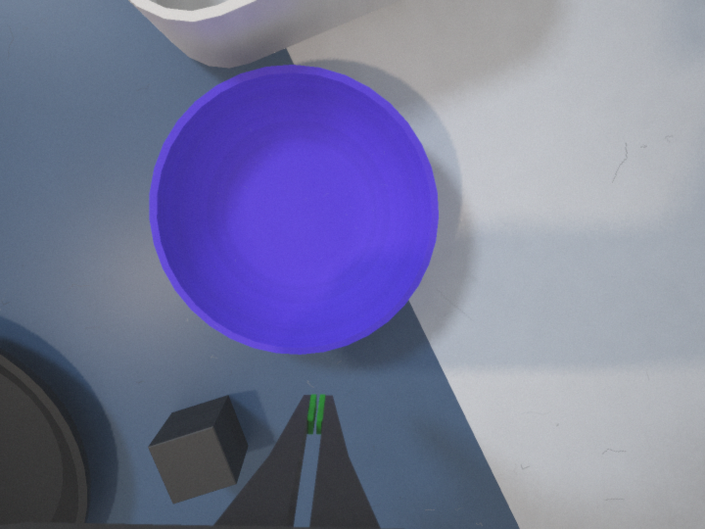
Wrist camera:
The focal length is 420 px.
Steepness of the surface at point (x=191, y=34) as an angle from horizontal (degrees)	90
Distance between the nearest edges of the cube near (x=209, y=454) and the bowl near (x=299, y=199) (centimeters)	4.1
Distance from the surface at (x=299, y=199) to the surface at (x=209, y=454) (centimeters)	12.3
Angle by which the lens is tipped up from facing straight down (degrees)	10
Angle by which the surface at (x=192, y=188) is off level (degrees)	46
